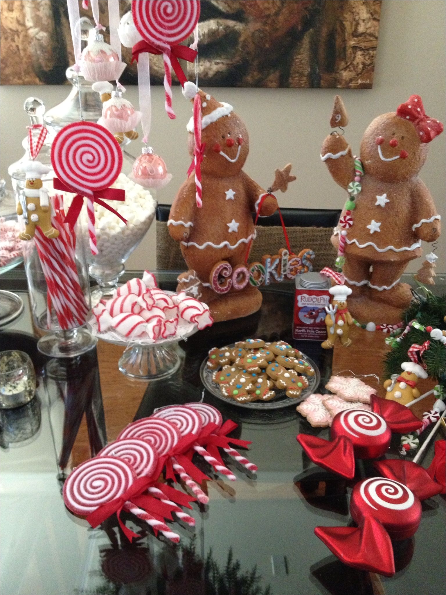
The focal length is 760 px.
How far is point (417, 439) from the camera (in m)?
1.114
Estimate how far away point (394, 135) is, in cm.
128.2
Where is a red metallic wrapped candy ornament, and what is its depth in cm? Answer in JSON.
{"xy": [358, 435], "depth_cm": 106.2}
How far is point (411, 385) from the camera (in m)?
1.172
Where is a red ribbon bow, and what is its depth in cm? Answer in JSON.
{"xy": [135, 500], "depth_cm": 100.3}
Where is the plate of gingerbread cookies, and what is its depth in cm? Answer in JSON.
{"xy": [259, 374], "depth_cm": 122.9}
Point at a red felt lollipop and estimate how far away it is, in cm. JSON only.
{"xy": [87, 168], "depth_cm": 112.4}
